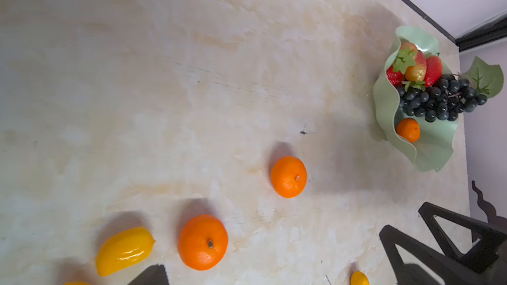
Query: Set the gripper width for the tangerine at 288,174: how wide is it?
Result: 1.6 inches, roughly.
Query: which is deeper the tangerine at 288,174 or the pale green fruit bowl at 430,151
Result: The pale green fruit bowl is the more distant one.
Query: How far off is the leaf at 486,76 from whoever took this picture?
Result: Somewhere near 17.3 inches.
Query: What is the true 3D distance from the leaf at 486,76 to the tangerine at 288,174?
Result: Approximately 16.7 inches.
